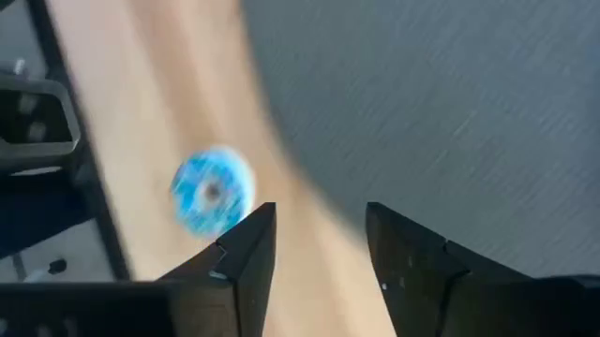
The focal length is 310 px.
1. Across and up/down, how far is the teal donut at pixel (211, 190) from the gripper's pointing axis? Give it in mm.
Go 63 millimetres to the left and 21 millimetres down.
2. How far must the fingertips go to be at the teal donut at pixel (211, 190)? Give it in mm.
It measures 97 millimetres.
